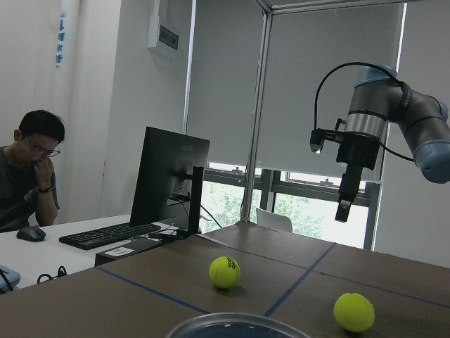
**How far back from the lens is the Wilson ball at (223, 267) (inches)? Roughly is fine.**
27 inches.

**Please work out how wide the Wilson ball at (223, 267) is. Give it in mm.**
67 millimeters.

